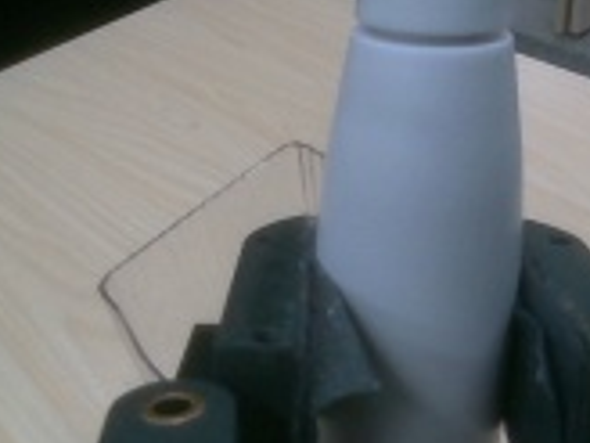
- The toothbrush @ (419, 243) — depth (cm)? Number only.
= 8.4
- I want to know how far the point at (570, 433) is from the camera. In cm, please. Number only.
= 7.5
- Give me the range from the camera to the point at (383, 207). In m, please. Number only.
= 0.084
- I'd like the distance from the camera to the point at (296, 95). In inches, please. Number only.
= 21.3
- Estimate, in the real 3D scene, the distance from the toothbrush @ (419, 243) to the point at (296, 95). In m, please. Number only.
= 0.465
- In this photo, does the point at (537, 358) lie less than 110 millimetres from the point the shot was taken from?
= yes
